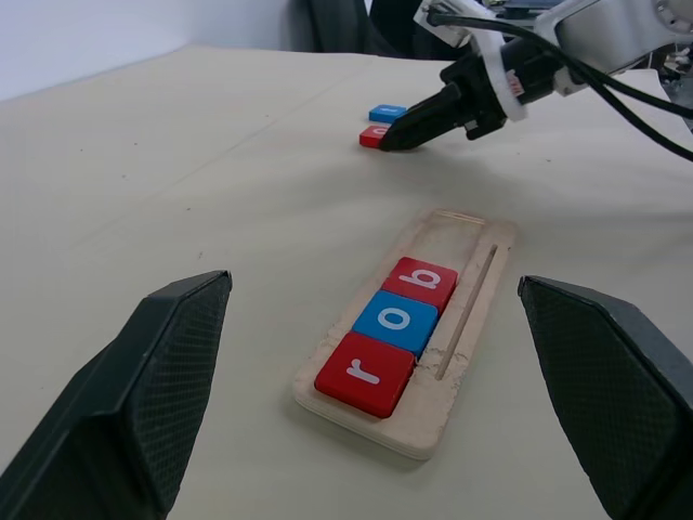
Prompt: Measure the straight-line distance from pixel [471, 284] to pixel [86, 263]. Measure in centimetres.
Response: 22.2 centimetres.

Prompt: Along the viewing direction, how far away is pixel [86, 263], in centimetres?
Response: 25.3 centimetres.

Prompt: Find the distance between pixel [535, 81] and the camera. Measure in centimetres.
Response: 27.8 centimetres.

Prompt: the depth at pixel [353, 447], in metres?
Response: 0.157 metres.

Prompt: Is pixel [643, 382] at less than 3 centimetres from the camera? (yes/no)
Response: No.

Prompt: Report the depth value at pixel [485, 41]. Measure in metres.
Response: 0.280 metres.

